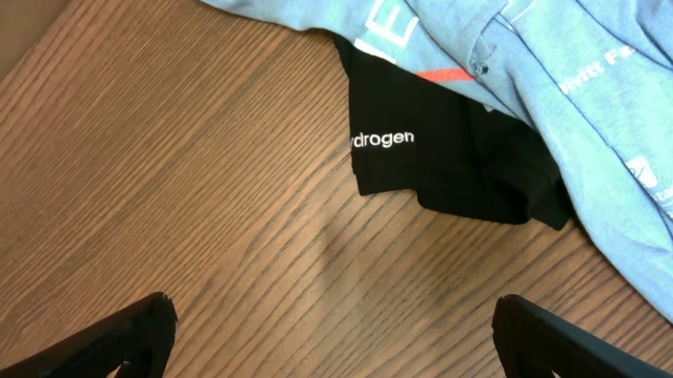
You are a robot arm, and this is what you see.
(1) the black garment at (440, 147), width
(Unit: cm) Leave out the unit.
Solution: 6.9
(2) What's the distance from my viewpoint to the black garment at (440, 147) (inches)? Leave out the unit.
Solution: 8.5
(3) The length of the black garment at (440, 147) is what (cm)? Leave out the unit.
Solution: 14.7
